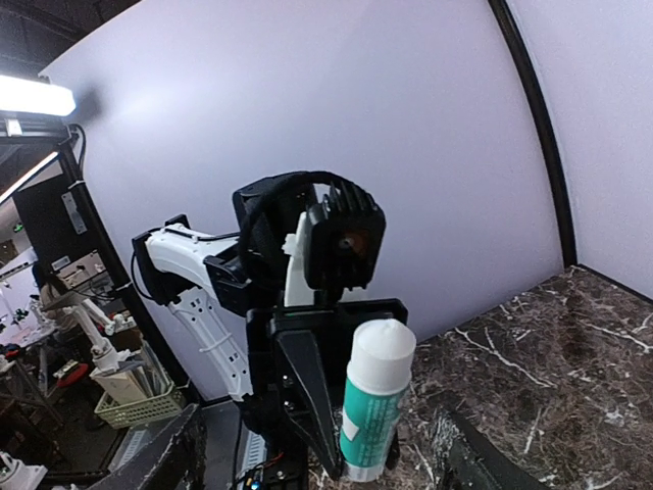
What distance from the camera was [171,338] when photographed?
0.755 meters

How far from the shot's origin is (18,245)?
10.279ft

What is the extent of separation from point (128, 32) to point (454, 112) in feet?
2.335

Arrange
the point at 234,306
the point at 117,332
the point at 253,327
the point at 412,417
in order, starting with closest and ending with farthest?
1. the point at 253,327
2. the point at 234,306
3. the point at 412,417
4. the point at 117,332

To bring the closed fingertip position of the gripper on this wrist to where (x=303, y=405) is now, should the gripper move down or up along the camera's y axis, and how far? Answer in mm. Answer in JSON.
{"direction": "down", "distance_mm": 39}

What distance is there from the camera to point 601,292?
0.560 m

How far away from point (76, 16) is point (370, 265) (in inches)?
138.52

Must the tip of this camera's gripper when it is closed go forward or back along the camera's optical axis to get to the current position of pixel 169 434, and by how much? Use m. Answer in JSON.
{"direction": "back", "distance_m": 0.017}

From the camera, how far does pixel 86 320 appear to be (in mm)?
1115

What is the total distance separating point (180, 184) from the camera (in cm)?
66.5

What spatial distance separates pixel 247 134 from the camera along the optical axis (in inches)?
25.50

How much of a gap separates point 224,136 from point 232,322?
383 mm

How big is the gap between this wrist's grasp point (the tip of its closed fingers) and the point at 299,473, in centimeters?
51.4

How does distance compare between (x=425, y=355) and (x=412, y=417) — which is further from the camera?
(x=425, y=355)

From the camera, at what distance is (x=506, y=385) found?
19.50 inches

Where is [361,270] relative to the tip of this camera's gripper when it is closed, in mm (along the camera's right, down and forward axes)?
(23, -39, 89)

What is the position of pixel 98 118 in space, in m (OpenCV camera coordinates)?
(-0.468, -0.272, 0.617)

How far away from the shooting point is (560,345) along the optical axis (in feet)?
1.662

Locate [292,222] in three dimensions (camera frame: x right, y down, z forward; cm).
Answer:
(-1.8, -1.7, 25.2)

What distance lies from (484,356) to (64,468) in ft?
9.321

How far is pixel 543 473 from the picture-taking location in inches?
12.58

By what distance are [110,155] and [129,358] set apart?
841 mm

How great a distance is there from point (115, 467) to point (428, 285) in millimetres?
855

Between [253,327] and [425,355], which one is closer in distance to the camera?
[253,327]

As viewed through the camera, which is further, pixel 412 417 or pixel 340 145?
pixel 340 145

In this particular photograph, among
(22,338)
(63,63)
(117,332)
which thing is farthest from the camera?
(22,338)

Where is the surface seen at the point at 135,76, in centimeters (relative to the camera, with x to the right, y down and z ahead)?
(-37.6, -35.1, 60.0)
